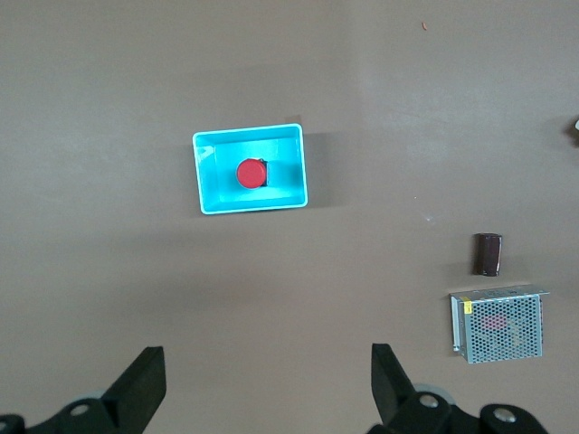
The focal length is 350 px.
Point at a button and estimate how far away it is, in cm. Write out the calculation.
Location: (252, 172)
Endpoints: (236, 173), (267, 173)
Size in pixels = 267 - 236 = 31 px
Physical size ≈ 4.0 cm
Depth = focal length * physical size / size in pixels = 350 * 4.0 / 31 = 45.2 cm
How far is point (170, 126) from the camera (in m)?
0.53
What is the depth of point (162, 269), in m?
0.56
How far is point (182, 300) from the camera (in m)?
0.57
